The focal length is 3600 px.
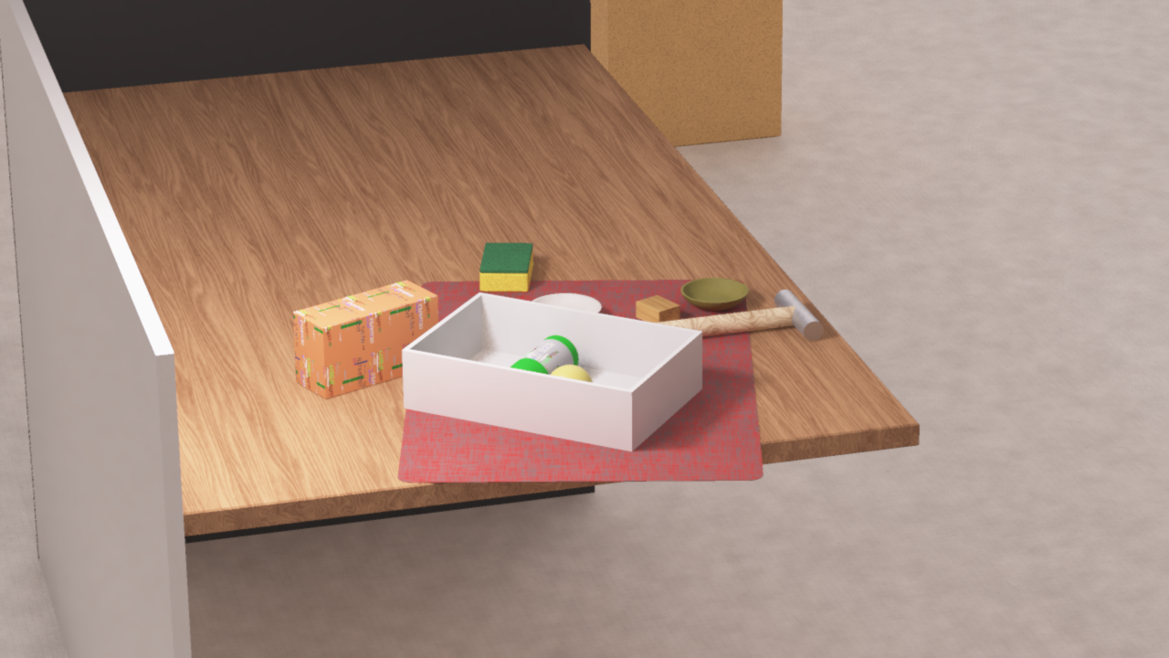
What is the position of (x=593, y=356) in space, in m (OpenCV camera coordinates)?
(0.011, 0.034, 4.378)

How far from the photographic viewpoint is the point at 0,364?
251.49 inches

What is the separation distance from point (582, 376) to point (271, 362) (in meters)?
0.42

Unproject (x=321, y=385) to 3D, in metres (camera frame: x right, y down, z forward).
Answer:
(-0.316, 0.067, 4.315)

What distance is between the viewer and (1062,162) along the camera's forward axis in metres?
7.30

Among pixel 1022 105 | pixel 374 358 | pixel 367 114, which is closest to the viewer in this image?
pixel 374 358

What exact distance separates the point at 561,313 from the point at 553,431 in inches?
8.69

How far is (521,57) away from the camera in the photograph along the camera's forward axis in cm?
551.7

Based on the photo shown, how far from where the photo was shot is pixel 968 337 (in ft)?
21.19

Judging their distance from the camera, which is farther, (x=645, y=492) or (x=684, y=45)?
(x=684, y=45)

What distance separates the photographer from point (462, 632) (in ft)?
17.77

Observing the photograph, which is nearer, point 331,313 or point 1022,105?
point 331,313

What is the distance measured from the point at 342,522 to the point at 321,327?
1522mm

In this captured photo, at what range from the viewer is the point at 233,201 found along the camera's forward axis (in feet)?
16.22

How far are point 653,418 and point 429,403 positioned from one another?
0.27 metres

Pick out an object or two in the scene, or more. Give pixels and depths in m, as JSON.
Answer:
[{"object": "bowl", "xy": [714, 293], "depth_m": 4.601}, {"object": "block", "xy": [658, 310], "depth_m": 4.508}]

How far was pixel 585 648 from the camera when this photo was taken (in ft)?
17.61

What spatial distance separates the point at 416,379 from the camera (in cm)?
426.4
